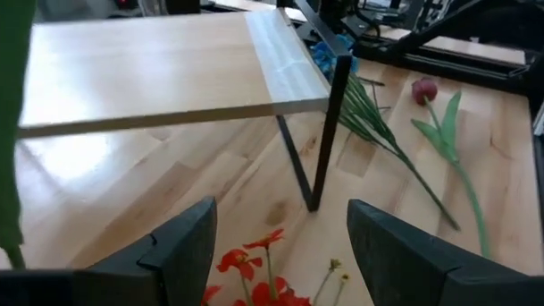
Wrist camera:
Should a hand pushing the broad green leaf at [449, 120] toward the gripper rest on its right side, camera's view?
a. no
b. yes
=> b. yes
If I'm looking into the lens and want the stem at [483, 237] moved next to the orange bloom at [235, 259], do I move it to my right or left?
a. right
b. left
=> a. right
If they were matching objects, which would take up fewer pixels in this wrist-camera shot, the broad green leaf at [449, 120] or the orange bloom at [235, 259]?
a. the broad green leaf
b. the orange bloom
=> a. the broad green leaf
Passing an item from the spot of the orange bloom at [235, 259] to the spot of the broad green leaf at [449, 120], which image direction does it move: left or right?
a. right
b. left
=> a. right
